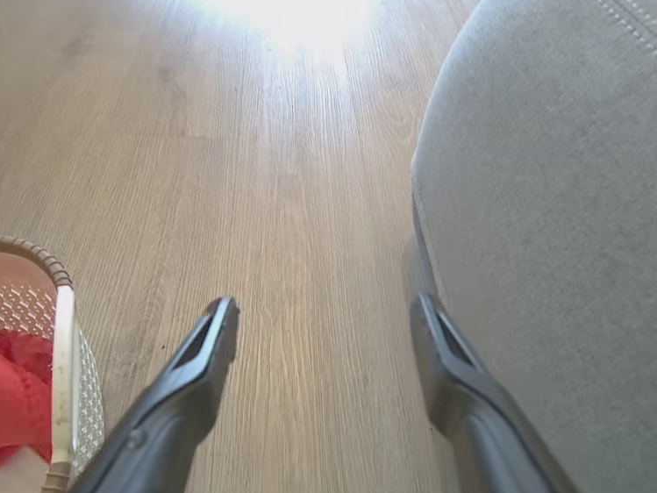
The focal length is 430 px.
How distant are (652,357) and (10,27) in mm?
994

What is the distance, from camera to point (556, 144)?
226mm

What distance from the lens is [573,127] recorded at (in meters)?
0.216

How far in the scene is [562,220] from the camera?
0.218m

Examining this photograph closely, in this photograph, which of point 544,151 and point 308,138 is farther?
point 308,138

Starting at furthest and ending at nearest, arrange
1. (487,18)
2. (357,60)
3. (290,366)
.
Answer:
1. (357,60)
2. (290,366)
3. (487,18)

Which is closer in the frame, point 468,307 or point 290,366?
point 468,307

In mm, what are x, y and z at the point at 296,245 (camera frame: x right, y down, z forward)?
(-38, -2, 511)

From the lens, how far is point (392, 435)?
39.4cm

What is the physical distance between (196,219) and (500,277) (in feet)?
1.210

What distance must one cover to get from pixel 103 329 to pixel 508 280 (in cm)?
37.4

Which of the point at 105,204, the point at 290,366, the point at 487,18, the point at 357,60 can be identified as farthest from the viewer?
the point at 357,60

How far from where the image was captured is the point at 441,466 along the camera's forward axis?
381 millimetres

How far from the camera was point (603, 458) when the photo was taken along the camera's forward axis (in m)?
0.186

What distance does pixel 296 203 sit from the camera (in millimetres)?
551

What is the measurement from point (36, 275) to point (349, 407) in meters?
0.280

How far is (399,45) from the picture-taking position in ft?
2.693

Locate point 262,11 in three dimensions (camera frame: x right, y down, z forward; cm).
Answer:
(-13.3, -47.1, 84.9)

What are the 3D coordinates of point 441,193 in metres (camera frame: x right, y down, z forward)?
(0.091, -0.043, 0.352)

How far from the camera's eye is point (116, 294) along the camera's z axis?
450 millimetres

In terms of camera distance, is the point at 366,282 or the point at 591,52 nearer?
the point at 591,52

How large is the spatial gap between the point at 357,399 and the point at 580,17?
340 mm

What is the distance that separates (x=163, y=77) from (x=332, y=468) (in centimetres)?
62.3
